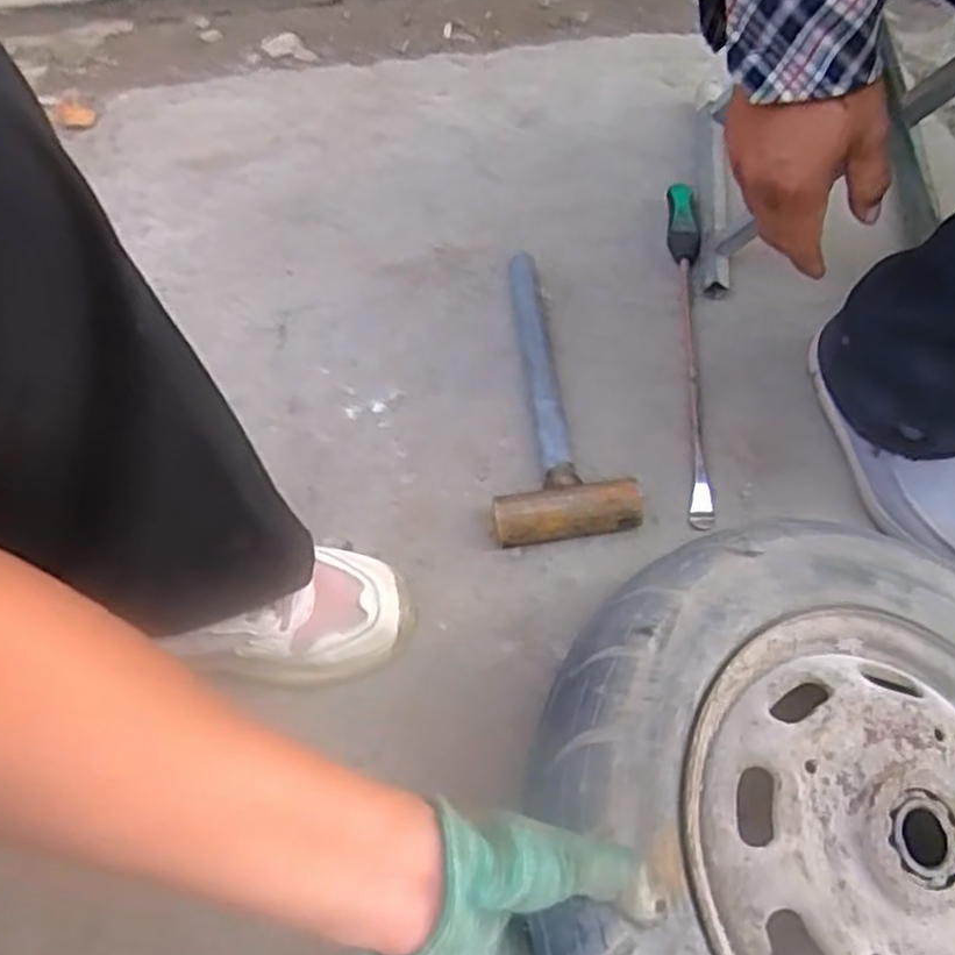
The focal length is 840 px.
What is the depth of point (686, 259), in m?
0.731
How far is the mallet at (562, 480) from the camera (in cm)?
73.6
